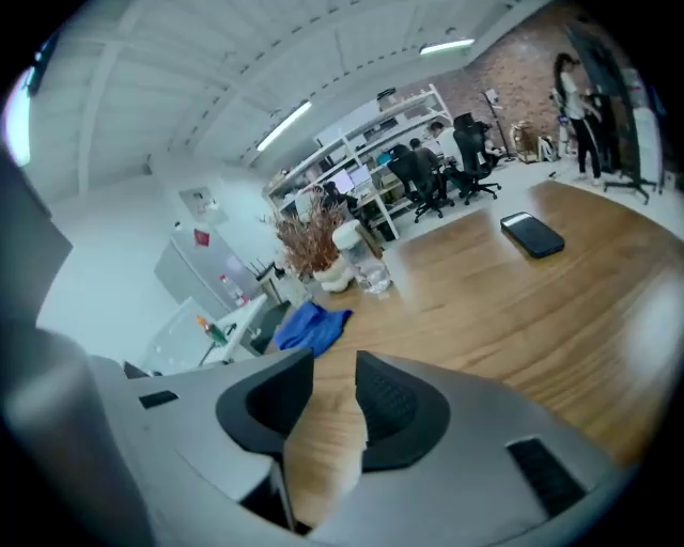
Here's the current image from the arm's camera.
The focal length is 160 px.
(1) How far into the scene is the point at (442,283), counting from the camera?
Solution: Close to 0.27 m.
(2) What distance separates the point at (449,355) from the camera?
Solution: 0.17 m, roughly.
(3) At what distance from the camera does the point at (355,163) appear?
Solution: It's roughly 2.68 m from the lens.
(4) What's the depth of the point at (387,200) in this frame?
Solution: It's 3.13 m away.
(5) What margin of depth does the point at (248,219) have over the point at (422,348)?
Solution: Roughly 2.12 m farther from the camera.
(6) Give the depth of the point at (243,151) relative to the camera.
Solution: Maybe 2.56 m.
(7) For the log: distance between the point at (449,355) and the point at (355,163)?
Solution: ~3.30 m
